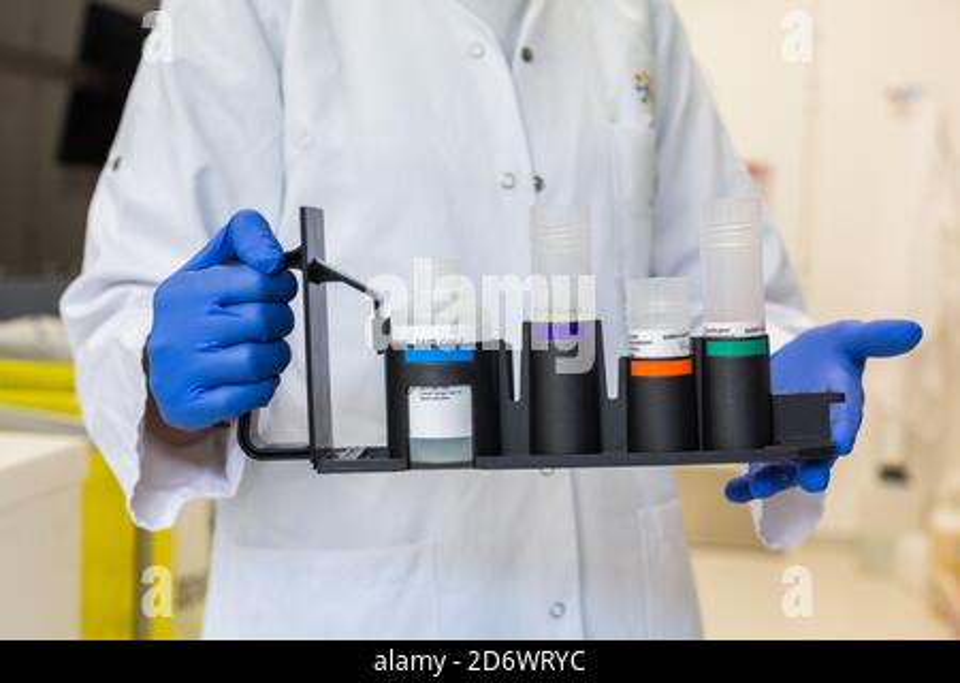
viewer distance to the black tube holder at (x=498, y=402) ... 852 mm
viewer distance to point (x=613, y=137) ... 1062 mm
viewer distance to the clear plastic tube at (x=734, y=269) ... 848 mm
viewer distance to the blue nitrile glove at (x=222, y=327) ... 853 mm
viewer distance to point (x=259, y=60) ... 985 mm
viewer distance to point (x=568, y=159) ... 1040 mm
